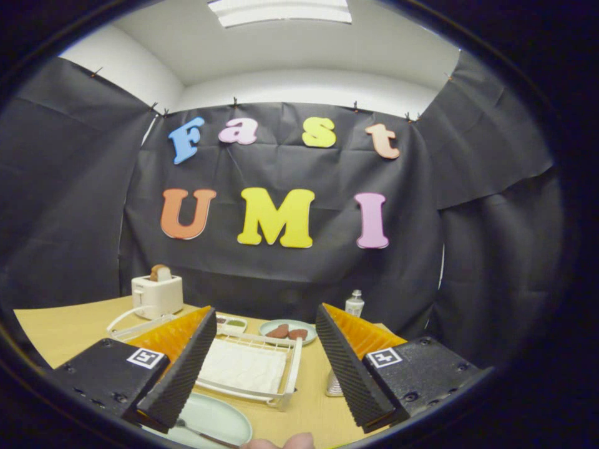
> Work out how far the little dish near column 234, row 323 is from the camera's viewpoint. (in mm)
648 millimeters
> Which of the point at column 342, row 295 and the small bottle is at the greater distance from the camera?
the point at column 342, row 295
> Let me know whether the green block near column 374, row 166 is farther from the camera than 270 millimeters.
no green block in this image
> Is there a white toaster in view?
yes
